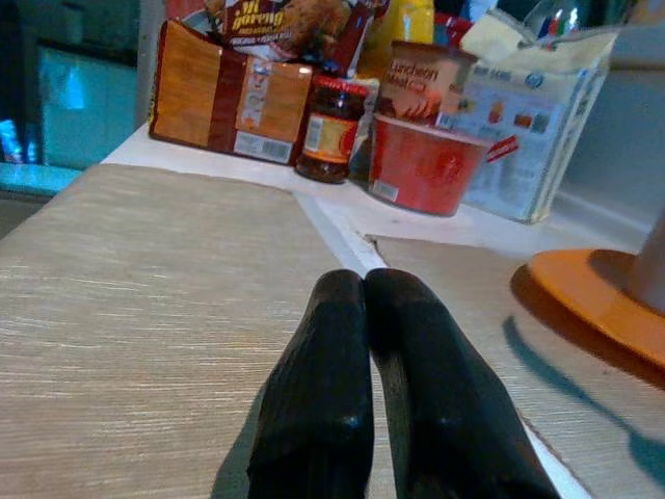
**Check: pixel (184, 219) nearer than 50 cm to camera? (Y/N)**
Y

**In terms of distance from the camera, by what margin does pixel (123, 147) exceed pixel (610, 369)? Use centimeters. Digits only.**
17.3

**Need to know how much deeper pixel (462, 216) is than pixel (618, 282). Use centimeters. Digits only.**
12.8

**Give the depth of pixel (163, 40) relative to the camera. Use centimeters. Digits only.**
40.1

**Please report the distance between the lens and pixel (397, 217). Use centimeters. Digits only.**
38.8

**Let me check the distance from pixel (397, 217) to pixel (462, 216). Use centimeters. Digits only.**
10.0

